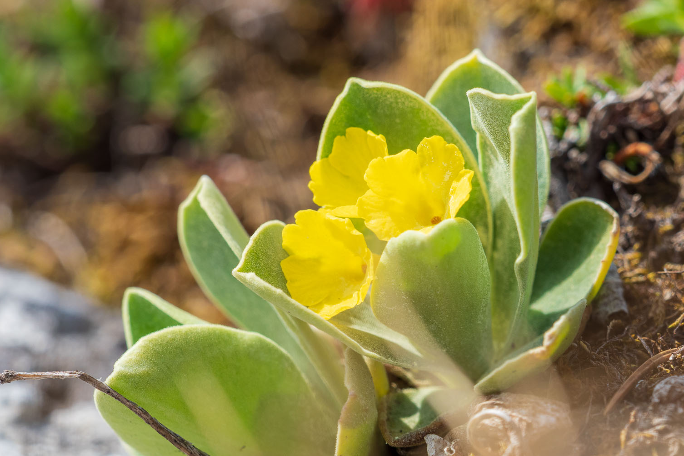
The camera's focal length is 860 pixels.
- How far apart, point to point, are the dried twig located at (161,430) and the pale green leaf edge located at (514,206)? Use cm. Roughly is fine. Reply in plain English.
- Straight-line distance, the dried twig located at (161,430) to the pale green leaf edge located at (514,206): 6 centimeters.
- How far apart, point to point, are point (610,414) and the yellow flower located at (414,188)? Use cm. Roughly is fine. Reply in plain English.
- Straight-line distance, point (610,414) to the yellow flower located at (414,188): 4 centimeters.
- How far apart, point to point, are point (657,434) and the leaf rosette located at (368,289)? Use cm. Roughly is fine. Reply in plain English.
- Straight-line distance, point (657,434) to the leaf rosette located at (368,289): 5 centimeters.
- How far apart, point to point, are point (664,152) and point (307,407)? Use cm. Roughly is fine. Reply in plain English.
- Straight-line distance, point (664,152) to point (307,407): 9 centimeters.
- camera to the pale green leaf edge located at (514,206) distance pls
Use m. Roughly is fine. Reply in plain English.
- The pale green leaf edge located at (514,206) appears at a camera distance of 0.12 meters.
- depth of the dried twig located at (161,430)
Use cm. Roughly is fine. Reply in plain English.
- The camera is separated from the dried twig located at (161,430) by 13 centimeters.
